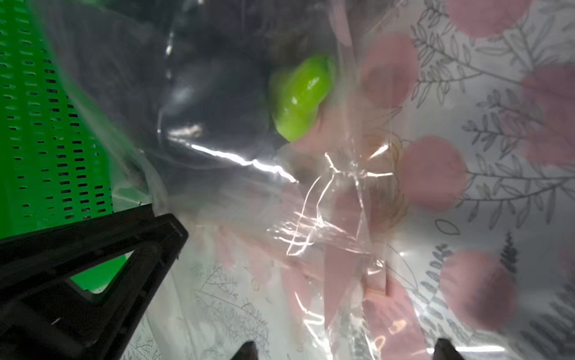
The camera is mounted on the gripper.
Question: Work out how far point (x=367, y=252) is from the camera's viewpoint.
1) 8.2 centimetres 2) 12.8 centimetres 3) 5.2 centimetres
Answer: 2)

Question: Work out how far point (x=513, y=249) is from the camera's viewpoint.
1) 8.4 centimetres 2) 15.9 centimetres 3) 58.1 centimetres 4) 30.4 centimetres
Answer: 1)

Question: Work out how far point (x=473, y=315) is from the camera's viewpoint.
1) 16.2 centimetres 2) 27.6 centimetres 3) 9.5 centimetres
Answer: 3)

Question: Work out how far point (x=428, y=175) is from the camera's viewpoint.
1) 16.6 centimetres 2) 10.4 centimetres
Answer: 2)

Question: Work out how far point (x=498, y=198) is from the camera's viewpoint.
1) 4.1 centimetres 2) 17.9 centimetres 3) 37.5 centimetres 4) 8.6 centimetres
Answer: 4)

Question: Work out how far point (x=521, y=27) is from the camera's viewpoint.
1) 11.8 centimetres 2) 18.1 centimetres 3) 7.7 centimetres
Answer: 3)

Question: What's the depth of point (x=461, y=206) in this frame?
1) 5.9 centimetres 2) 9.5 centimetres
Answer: 2)

